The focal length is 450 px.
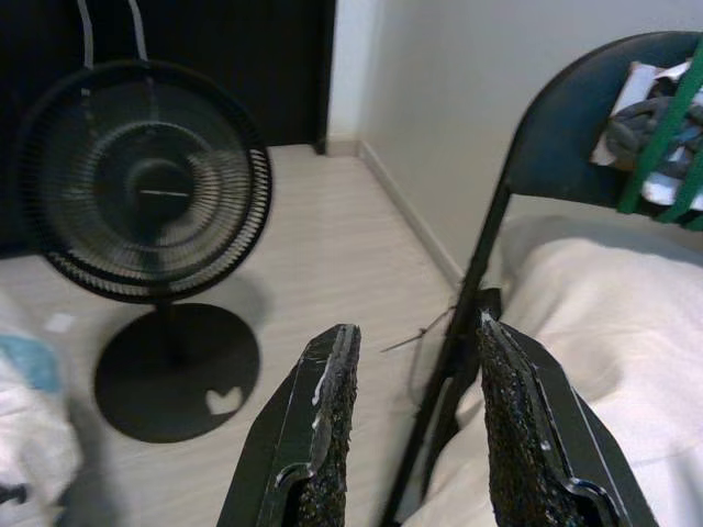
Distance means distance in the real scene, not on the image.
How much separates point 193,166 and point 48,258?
0.753 feet

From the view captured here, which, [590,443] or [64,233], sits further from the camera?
[64,233]

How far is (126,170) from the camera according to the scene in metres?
0.619

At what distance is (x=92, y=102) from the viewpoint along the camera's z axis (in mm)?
570

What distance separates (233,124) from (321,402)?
0.671 m

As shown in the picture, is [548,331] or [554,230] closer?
[548,331]

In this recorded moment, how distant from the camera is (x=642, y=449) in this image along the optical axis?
1.012ft

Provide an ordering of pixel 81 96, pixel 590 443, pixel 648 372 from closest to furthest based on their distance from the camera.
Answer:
pixel 590 443
pixel 648 372
pixel 81 96

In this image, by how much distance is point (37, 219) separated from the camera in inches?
22.71

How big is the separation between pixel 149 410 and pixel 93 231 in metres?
0.427

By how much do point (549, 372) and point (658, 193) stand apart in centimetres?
45.8

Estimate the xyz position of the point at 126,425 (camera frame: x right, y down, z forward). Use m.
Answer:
(-0.442, 0.310, 0.868)

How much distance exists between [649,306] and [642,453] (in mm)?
169

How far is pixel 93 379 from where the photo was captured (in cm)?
92.4

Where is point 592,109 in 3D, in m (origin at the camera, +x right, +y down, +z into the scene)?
(0.244, -0.161, 0.462)

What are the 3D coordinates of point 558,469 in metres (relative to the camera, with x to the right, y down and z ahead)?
(0.030, 0.030, 0.067)

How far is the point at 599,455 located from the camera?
2.66 inches

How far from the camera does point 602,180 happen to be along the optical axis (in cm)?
47.9

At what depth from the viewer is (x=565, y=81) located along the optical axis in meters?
0.470

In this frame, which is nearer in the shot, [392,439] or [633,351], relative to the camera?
[633,351]

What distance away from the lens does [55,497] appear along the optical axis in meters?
0.458

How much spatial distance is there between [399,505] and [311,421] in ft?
2.613

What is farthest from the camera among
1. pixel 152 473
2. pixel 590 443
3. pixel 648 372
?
pixel 152 473
